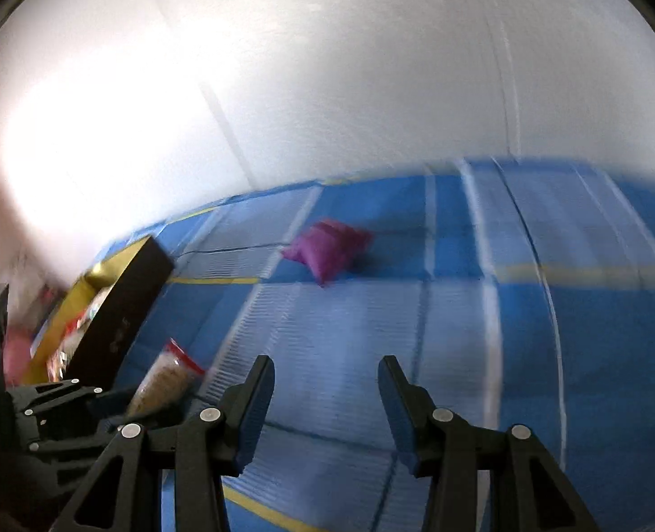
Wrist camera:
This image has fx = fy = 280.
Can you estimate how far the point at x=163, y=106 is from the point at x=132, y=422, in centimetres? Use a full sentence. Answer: The point at x=163, y=106 lies at a distance from the point at x=132, y=422 of about 46.1 cm.
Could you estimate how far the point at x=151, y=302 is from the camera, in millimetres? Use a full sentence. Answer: The point at x=151, y=302 has a depth from the camera of 266 mm.
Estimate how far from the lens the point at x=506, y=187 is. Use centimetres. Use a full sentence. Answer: The point at x=506, y=187 is at a depth of 21.1 cm.
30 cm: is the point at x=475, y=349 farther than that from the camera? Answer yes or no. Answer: no
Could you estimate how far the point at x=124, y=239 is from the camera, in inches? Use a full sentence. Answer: The point at x=124, y=239 lies at roughly 22.7 in from the camera.
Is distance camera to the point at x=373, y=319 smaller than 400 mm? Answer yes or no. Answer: yes
